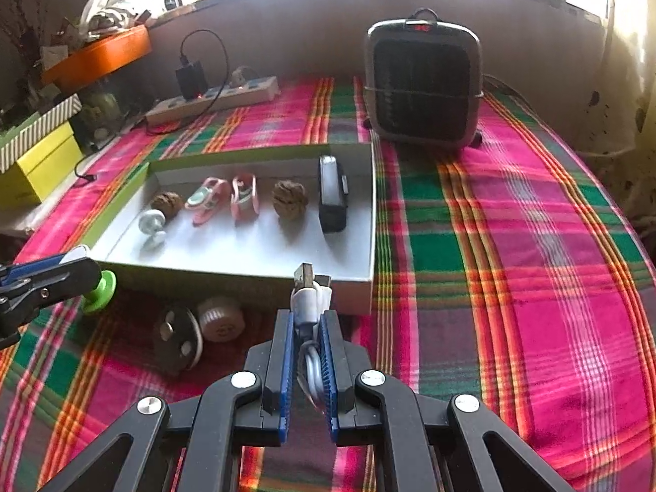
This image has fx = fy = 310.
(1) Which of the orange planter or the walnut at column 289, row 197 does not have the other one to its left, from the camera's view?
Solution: the orange planter
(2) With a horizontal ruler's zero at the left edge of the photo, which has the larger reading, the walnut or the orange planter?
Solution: the walnut
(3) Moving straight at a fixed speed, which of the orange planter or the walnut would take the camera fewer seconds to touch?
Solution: the walnut
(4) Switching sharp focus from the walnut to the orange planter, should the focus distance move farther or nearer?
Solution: farther
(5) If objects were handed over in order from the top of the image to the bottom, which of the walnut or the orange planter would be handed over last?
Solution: the walnut
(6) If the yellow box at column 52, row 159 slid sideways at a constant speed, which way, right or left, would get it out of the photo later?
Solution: right
